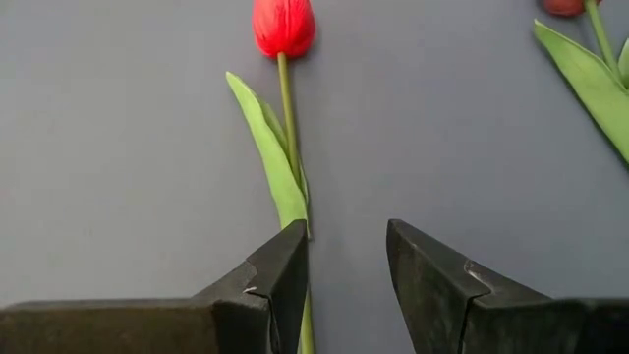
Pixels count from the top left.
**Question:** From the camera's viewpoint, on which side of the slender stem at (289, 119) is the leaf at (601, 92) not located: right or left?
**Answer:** left

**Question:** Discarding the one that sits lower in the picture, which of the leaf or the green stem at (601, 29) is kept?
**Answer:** the green stem

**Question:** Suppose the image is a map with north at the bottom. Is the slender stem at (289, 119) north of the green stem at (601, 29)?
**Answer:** yes

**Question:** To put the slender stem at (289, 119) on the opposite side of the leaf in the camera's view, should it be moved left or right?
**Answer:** right

